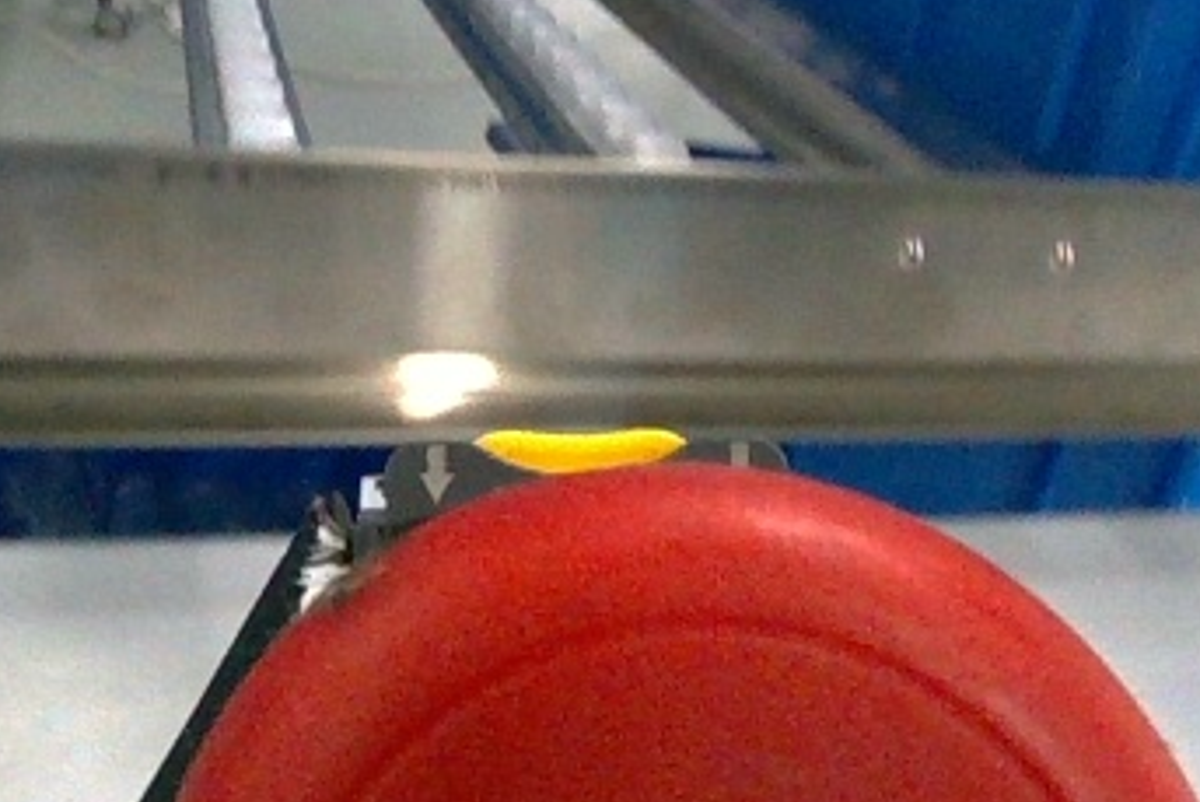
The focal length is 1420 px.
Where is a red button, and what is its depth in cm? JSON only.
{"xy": [704, 768], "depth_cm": 6.7}
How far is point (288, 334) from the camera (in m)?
0.426
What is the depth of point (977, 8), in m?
0.563
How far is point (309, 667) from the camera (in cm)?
7.9
